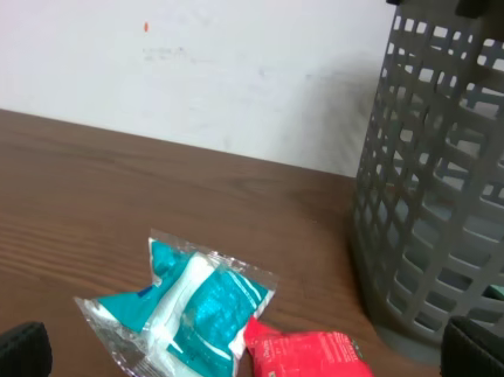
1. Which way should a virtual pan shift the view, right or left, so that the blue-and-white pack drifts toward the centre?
left
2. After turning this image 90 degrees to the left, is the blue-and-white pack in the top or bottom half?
bottom
